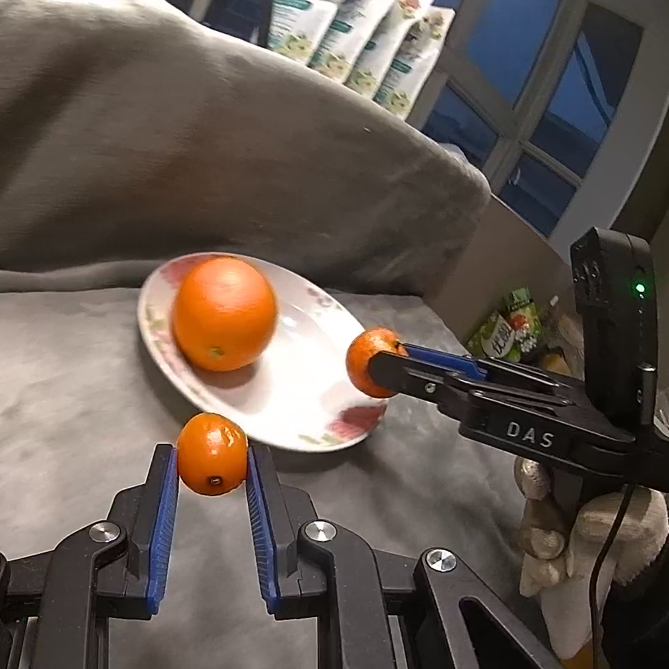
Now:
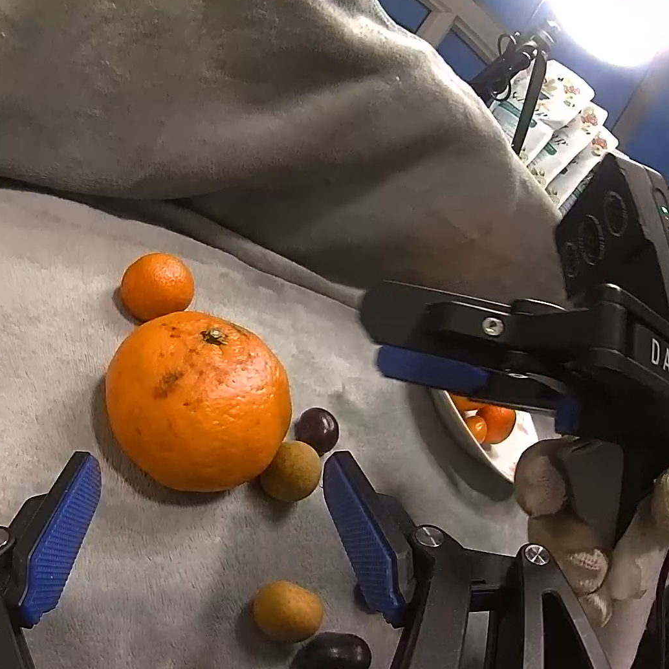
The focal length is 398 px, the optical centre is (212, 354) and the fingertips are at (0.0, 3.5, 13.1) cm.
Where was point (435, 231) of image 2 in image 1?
[121, 167]
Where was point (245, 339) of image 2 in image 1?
out of view
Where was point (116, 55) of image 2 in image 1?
out of view
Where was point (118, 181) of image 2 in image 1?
out of view
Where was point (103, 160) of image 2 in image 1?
out of view
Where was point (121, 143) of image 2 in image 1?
out of view
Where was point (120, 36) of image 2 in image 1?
out of view
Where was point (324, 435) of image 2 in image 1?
out of view
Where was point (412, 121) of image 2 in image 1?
[20, 66]
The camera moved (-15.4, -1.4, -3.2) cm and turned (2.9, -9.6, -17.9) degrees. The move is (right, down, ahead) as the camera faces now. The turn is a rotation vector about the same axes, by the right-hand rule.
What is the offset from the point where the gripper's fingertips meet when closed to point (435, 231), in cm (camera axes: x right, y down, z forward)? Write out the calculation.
Same point in image 1: (121, 167)
Lens distortion: too large to triangulate
Depth by eye ≈ 26.3 cm
Right of the camera ≈ 17.3 cm
Down from the camera ≈ -9.5 cm
Offset = (right, down, depth) − fingertips = (17.3, -9.5, 26.3) − (0.0, 3.5, 13.1) = (17.3, -13.0, 13.2) cm
Between the fingers? no
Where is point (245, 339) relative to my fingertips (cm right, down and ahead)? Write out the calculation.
Same point in image 1: out of view, so can't triangulate
Depth by eye ≈ 14.7 cm
Right of the camera = (x − centre x) × depth / focal length = (245 − 212) × 14.7 / 398 = 1.2 cm
Down from the camera = (y − centre y) × depth / focal length = (339 − 354) × 14.7 / 398 = -0.6 cm
Offset = (right, down, depth) − fingertips = (1.2, -0.6, 14.7) − (0.0, 3.5, 13.1) = (1.2, -4.1, 1.6) cm
Between the fingers? no
